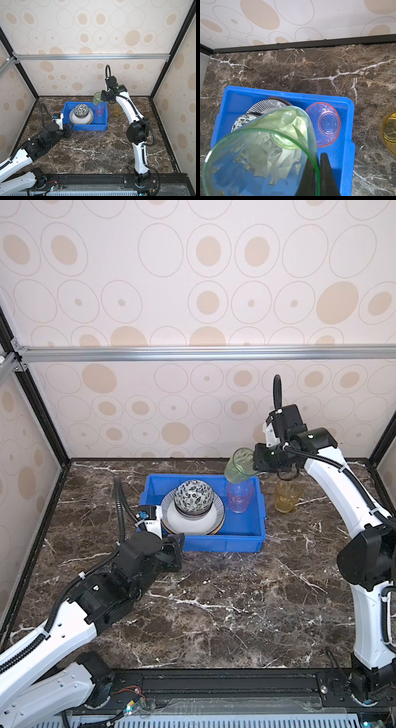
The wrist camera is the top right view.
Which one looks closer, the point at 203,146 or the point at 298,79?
the point at 298,79

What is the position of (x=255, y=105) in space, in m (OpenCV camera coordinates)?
(-0.117, 0.022, 0.346)

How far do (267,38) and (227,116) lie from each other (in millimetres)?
291

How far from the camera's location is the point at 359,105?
10.72 inches

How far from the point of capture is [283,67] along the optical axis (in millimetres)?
406

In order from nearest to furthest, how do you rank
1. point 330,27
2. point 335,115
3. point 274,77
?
1. point 335,115
2. point 330,27
3. point 274,77

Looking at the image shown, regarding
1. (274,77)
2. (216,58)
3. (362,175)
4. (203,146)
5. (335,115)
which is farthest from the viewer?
(216,58)

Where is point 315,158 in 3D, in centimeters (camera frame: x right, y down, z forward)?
(1.4, 4.2, 8.1)

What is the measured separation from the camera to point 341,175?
0.19 meters

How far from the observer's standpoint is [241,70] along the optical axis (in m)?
0.50

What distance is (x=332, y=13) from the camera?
10.80 inches

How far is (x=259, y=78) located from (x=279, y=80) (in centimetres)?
9.3

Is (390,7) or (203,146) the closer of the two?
(390,7)

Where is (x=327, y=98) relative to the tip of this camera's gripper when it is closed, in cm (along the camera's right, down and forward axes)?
(4.5, -4.9, 12.5)

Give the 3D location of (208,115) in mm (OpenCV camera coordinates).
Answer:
(-372, 72, 551)

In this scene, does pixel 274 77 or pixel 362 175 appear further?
pixel 274 77

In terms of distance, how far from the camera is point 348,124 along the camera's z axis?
193 mm

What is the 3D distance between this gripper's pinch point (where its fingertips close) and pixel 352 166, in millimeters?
135

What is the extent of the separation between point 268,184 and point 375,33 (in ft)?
1.32

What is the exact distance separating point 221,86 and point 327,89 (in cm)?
46.9

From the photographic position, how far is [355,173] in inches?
10.11

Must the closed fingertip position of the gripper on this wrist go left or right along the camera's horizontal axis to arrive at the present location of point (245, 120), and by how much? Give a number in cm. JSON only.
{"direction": "left", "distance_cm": 13.4}

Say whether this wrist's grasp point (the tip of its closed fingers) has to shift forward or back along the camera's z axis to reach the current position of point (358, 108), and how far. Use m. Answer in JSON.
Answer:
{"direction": "forward", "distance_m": 0.179}

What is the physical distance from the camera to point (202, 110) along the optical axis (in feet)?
1.89

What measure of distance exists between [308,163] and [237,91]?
35.3 centimetres

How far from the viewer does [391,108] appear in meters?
0.24

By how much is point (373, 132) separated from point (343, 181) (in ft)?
0.46
